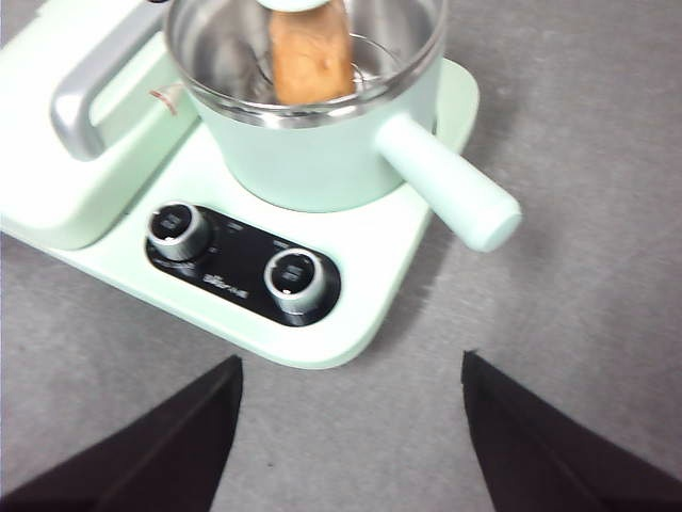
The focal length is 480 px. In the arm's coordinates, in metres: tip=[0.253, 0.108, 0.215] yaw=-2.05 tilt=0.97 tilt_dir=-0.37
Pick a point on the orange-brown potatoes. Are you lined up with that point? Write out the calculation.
Orange-brown potatoes: at (310, 54)
Going straight down, the gripper lands at: (397, 487)
Offset right in the image ≈ -0.029 m
Offset up in the image ≈ 0.194 m
Image right, in the arm's axes = (cos(yaw), sin(yaw)) = (cos(-2.05), sin(-2.05)) = (-0.461, -0.887)
Image up, in the arm's axes = (-sin(yaw), cos(yaw)) = (0.887, -0.461)
Move = offset right · image right + offset up · image up = -0.029 · (-0.461, -0.887) + 0.194 · (0.887, -0.461) = (0.185, -0.064) m
Goal = tip + move = (0.253, 0.108) + (0.185, -0.064) = (0.438, 0.044) m
Distance to move = √(0.185² + (-0.064)²) = 0.196 m
Lined up (within 0.02 m)? 0.196 ≥ 0.02, so no
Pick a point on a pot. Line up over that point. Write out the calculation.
Pot: at (320, 140)
Going straight down, the gripper lands at: (397, 487)
Offset right in the image ≈ -0.025 m
Offset up in the image ≈ 0.145 m
Image right, in the arm's axes = (cos(yaw), sin(yaw)) = (cos(-2.05), sin(-2.05)) = (-0.461, -0.887)
Image up, in the arm's axes = (-sin(yaw), cos(yaw)) = (0.887, -0.461)
Move = offset right · image right + offset up · image up = -0.025 · (-0.461, -0.887) + 0.145 · (0.887, -0.461) = (0.140, -0.045) m
Goal = tip + move = (0.253, 0.108) + (0.140, -0.045) = (0.393, 0.063) m
Distance to move = √(0.140² + (-0.045)²) = 0.147 m
Lined up before the move (within 0.02 m)? 0.147 ≥ 0.02, so no
